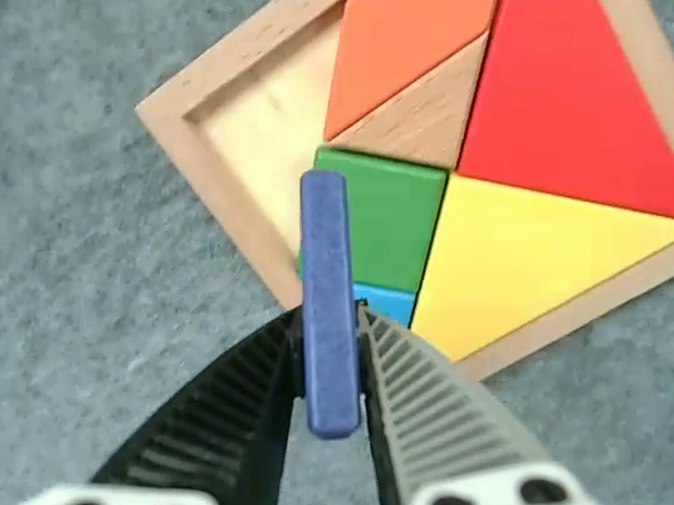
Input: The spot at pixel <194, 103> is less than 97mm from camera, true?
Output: no
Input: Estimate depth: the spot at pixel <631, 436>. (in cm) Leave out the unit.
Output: 18.5
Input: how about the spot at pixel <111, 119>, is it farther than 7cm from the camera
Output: yes
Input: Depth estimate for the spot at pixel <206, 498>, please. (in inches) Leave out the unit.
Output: 3.0
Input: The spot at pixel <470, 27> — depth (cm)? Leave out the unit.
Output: 13.7
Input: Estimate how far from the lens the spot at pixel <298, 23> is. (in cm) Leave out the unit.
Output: 14.1
